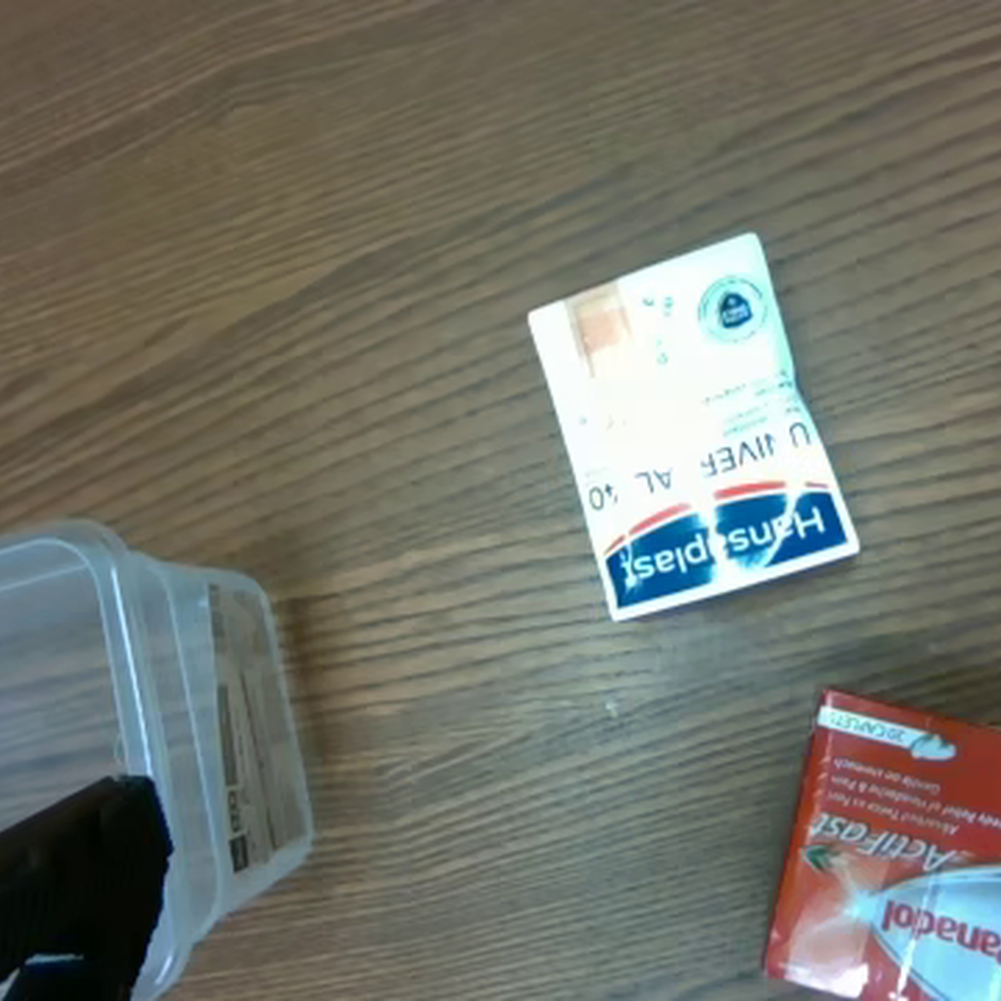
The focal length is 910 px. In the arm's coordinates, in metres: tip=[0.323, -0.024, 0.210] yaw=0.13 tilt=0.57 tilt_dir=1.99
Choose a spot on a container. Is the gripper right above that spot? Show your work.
Container: at (43, 663)
Where the gripper would land: (697, 670)
Offset right in the picture ≈ -0.263 m
Offset up in the picture ≈ -0.004 m
Picture right, in the arm's axes = (cos(yaw), sin(yaw)) = (cos(0.13), sin(0.13)) = (0.992, 0.130)
Picture up, in the arm's axes = (-sin(yaw), cos(yaw)) = (-0.130, 0.992)
Move = offset right × picture right + offset up × picture up = -0.263 × (0.992, 0.130) + (-0.004) × (-0.130, 0.992) = (-0.260, -0.038) m
Goal = tip + move = (0.323, -0.024) + (-0.260, -0.038) = (0.063, -0.062) m
Length of the move = √((-0.260)² + (-0.038)²) = 0.263 m
Lined up (within 0.02 m)? 0.263 ≥ 0.02, so no
